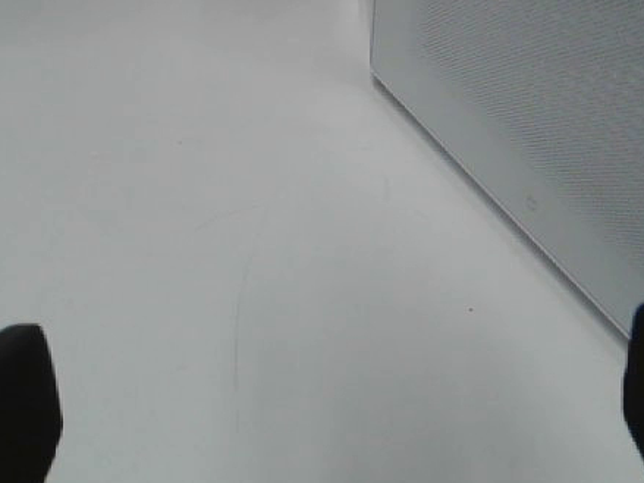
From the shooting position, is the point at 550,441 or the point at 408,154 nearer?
the point at 550,441

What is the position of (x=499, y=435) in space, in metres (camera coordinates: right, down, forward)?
(0.090, 0.098, 0.371)

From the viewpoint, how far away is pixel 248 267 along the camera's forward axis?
439mm

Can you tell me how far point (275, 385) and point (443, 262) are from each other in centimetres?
12.7

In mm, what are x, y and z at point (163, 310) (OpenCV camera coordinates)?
(-91, 39, 421)

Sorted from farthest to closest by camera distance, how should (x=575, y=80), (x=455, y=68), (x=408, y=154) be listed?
(x=408, y=154), (x=455, y=68), (x=575, y=80)

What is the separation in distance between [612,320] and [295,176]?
0.706 feet

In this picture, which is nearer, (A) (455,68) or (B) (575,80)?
(B) (575,80)

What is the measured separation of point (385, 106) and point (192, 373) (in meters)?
0.24

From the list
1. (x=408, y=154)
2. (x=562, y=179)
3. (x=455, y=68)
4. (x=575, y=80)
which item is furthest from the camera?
(x=408, y=154)

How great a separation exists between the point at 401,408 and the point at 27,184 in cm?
28.6

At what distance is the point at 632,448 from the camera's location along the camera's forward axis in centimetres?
36.5

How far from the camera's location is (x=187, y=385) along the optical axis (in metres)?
0.39

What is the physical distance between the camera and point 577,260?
0.41m

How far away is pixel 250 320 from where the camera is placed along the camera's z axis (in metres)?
0.42

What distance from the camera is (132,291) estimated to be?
0.43 meters

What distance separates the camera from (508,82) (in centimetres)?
39.6

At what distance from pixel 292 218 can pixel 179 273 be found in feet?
0.26

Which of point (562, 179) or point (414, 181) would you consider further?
point (414, 181)

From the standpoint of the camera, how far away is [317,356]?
0.40 metres

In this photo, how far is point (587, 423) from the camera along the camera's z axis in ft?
1.22

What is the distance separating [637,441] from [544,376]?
0.28m

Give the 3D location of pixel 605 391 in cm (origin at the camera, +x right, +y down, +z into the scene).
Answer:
(14.9, 7.9, 38.4)
